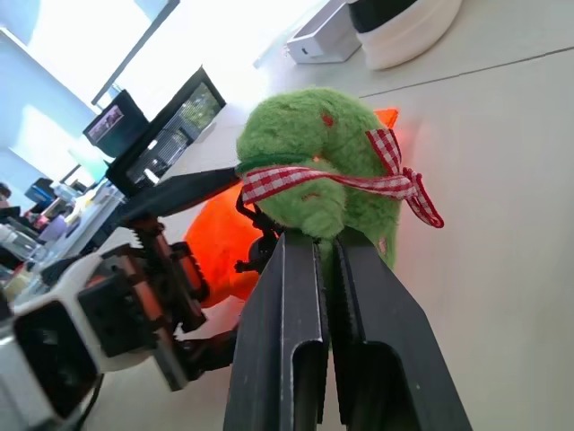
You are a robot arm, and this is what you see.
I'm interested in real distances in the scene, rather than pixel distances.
distance the spot at (447,83) to the spot at (35,334): 30.0 cm.
more distant of the spot at (396,39) / the spot at (107,365): The spot at (396,39).
the spot at (526,39) / the spot at (396,39) distance: 11.6 cm.
closest between the spot at (35,334) and the spot at (269,188): The spot at (269,188).
the spot at (331,118) camera distance: 9.8 cm.
depth to the spot at (526,39): 24.2 cm.
the spot at (447,83) observed depth: 27.1 cm.
the spot at (331,118) to the spot at (107,365) straight line: 14.7 cm.
